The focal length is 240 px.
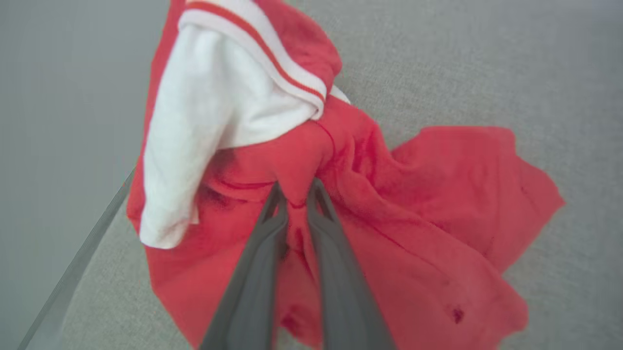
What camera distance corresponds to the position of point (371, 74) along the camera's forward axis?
0.20 metres

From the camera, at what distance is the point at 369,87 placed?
0.19m

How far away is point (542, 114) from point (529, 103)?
0.01m

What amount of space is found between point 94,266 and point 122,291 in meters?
0.04

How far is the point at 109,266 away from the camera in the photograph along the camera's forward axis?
0.18 meters

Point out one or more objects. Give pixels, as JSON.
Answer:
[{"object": "white sleeve", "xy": [194, 136]}]

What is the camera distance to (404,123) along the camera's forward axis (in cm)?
17.8

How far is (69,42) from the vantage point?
0.30 m

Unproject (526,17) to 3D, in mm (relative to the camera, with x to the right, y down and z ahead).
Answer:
(206, -142, 211)

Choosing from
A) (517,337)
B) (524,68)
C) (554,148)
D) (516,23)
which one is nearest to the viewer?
(517,337)

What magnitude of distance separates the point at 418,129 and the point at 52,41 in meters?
0.45

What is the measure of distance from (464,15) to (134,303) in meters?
0.37

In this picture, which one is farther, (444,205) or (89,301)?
(89,301)

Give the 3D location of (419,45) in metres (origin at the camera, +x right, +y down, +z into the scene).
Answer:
(0.096, -0.106, 0.204)

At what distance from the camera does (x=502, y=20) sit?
0.691 ft

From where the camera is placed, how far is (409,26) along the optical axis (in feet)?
0.70

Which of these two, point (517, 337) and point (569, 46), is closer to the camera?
point (517, 337)

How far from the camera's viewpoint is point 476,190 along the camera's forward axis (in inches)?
5.17
